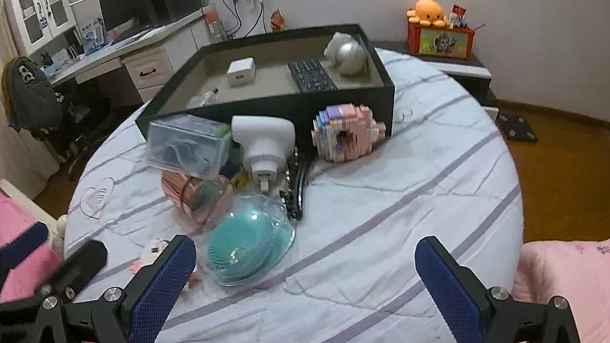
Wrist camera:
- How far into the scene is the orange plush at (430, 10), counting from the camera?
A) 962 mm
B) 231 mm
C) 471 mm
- A
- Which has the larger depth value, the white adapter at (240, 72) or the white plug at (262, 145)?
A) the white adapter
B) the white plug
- A
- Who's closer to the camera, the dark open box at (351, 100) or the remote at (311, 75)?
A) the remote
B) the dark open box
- B
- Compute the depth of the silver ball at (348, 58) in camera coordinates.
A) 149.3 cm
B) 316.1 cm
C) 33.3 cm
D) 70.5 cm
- C
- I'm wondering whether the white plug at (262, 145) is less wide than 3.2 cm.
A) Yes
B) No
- B
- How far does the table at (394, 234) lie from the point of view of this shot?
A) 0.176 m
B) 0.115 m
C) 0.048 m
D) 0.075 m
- A
